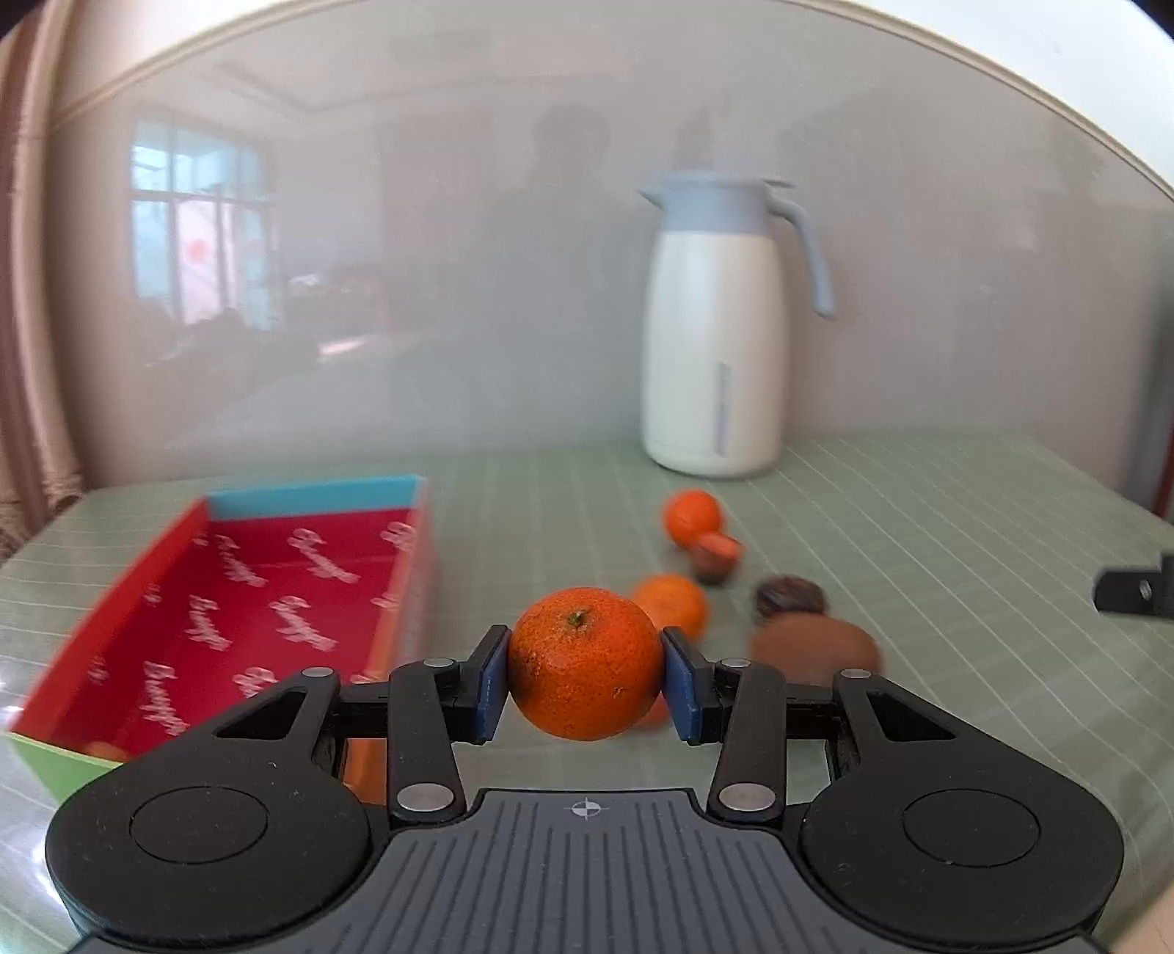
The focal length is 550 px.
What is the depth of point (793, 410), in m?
0.569
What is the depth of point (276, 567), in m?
0.332
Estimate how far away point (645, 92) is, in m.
0.429
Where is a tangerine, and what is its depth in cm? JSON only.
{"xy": [585, 650], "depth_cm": 11.6}
